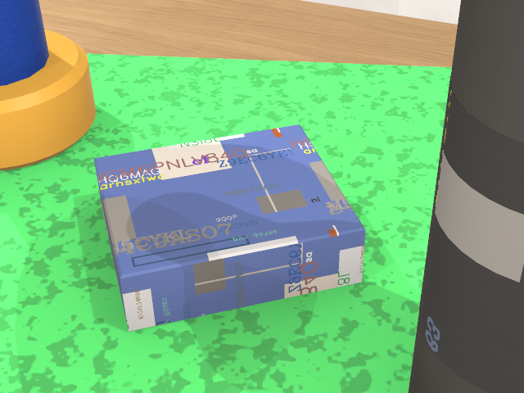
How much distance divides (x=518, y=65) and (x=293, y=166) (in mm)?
164

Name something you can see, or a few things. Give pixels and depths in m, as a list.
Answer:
- box (225, 225): 0.292 m

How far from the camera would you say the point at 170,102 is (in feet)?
1.37

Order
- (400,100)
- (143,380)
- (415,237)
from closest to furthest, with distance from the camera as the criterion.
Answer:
(143,380)
(415,237)
(400,100)

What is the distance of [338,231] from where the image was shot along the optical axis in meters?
0.29

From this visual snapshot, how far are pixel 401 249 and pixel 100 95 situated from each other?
187 mm

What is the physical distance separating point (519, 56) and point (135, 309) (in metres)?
0.17

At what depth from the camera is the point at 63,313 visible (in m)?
0.30

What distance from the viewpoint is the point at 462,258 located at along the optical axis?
0.20 meters

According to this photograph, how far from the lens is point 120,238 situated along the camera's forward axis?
11.31 inches

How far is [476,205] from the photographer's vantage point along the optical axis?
18.8cm

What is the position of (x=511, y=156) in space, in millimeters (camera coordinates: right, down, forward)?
(53, -8, 174)

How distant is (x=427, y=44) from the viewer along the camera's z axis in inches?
18.36

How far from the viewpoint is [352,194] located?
351 millimetres

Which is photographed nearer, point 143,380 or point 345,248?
point 143,380

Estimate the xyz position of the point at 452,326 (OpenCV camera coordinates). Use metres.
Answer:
(0.049, 0.033, 0.212)

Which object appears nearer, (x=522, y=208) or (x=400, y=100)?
(x=522, y=208)
